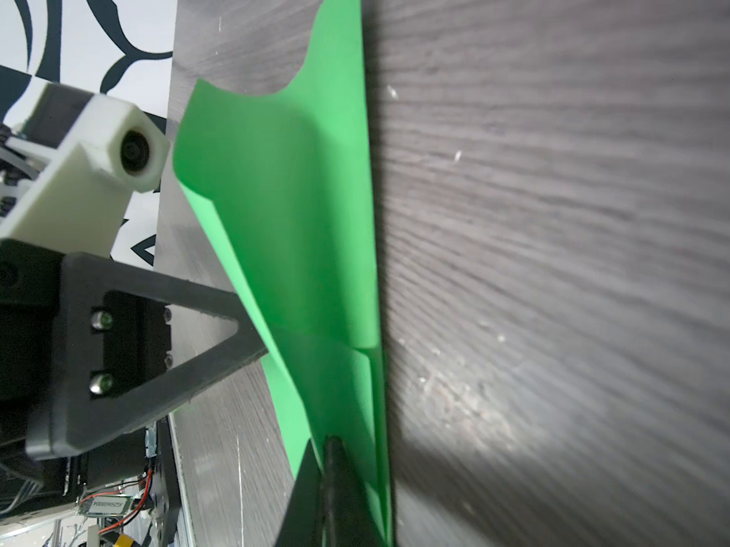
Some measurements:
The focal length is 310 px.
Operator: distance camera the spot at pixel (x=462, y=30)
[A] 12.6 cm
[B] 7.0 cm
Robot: B
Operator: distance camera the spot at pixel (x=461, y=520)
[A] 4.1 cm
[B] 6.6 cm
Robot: B
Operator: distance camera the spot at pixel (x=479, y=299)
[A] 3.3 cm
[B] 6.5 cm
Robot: B
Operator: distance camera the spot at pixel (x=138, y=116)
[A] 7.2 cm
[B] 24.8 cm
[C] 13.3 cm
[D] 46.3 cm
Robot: C
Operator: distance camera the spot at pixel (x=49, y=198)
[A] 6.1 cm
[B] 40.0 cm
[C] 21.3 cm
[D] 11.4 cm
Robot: D
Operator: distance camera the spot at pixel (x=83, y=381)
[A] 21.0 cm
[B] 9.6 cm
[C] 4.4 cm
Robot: B
